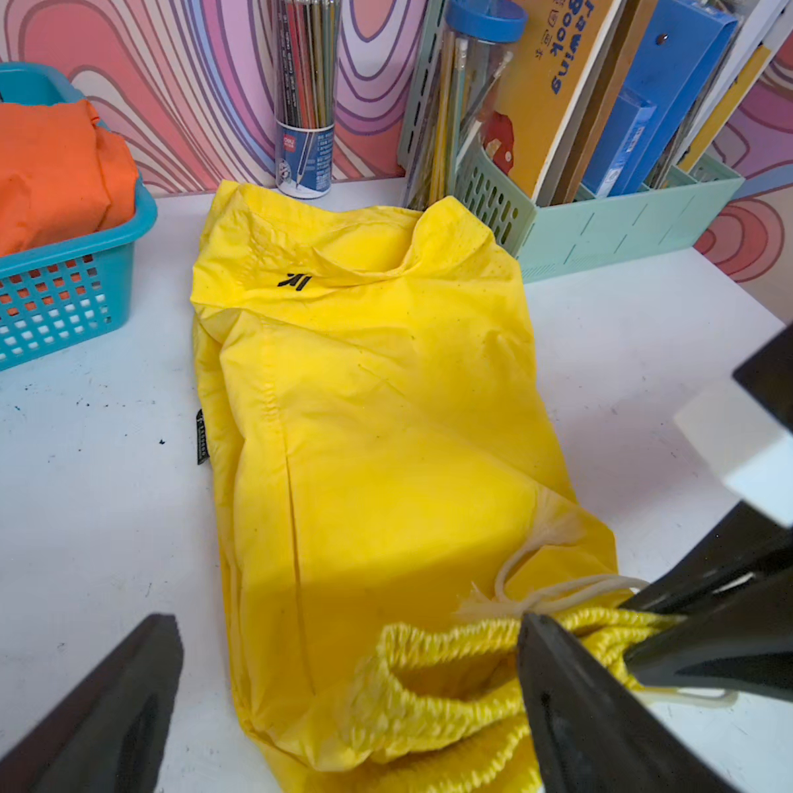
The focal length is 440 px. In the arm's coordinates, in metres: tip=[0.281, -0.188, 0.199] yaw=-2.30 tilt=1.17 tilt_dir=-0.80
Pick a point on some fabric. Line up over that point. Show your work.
Fabric: at (390, 472)
Going straight down, the gripper lands at: (299, 717)
Error right in the picture ≈ 0.054 m
Error up in the picture ≈ 0.130 m
Picture right, in the arm's axes = (cos(yaw), sin(yaw)) = (cos(-2.30), sin(-2.30)) = (-0.666, -0.746)
Picture up, in the arm's axes = (-sin(yaw), cos(yaw)) = (0.746, -0.666)
Move = error right × picture right + error up × picture up = 0.054 × (-0.666, -0.746) + 0.130 × (0.746, -0.666) = (0.061, -0.127) m
Goal = tip + move = (0.281, -0.188) + (0.061, -0.127) = (0.342, -0.315) m
Length of the move = √(0.061² + (-0.127)²) = 0.141 m
Lined up before moving (within 0.02 m)? 0.141 ≥ 0.02, so no
